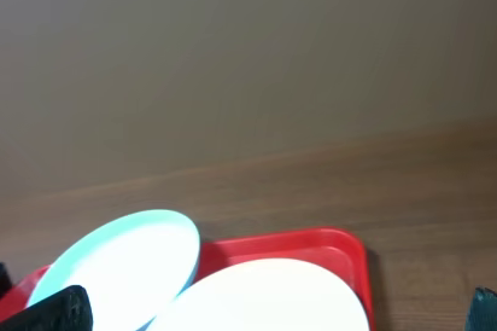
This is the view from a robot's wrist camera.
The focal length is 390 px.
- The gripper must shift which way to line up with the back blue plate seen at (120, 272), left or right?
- left
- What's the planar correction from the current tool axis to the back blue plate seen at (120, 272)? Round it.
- left 7 inches and down 9 inches
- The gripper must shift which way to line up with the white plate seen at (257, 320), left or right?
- left
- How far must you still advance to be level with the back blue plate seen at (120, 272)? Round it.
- 11 inches
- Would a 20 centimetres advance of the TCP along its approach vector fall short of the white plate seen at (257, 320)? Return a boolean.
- false
